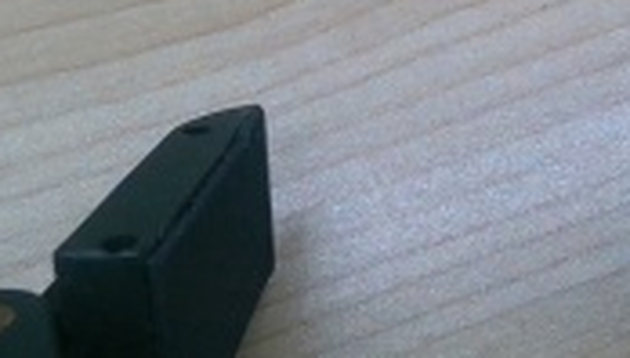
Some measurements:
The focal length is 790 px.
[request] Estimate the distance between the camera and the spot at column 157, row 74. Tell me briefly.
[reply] 0.13 m or so.
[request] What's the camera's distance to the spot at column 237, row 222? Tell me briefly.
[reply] About 0.08 m.
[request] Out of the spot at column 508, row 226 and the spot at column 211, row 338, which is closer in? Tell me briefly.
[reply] The spot at column 211, row 338 sits closer.
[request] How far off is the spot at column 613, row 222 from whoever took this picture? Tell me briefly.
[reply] About 0.11 m from the camera.
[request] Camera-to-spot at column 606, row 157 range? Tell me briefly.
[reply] It's roughly 0.11 m from the lens.
